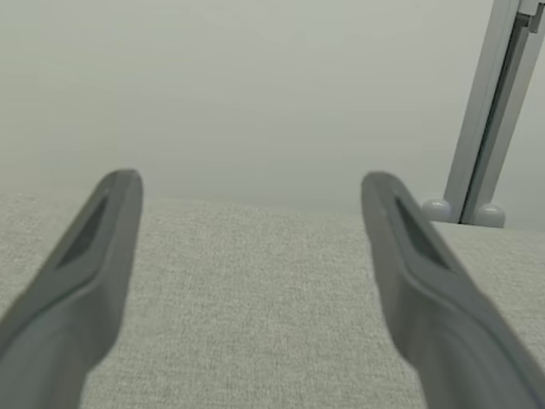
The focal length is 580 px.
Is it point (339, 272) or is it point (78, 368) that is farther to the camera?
point (339, 272)

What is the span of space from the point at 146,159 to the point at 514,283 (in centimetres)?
50.1

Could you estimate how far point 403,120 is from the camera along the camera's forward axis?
72.3cm

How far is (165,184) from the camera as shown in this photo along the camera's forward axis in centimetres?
77.6

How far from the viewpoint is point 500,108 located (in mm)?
722

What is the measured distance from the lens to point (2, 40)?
69.1 centimetres

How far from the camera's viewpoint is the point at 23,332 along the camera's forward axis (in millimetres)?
72

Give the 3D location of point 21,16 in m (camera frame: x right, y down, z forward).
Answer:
(-0.299, -0.224, 0.675)

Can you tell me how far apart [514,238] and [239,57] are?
0.382 meters

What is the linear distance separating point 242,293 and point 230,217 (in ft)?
0.333

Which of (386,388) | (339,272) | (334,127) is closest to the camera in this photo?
(386,388)

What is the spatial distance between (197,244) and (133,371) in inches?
4.89

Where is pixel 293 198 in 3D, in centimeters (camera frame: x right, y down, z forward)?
(2.8, -0.8, 77.9)

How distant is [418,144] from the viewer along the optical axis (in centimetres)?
73.9

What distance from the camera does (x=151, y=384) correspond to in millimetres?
288

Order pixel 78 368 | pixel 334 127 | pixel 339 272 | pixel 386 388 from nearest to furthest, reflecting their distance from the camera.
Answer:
pixel 78 368 < pixel 386 388 < pixel 339 272 < pixel 334 127

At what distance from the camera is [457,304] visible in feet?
0.253

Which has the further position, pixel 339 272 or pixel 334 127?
pixel 334 127

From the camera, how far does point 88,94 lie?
72.2cm

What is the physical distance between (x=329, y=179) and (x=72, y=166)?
342mm

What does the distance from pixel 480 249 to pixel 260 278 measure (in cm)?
17.3

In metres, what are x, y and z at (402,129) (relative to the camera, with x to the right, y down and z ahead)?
(0.163, -0.094, 0.729)
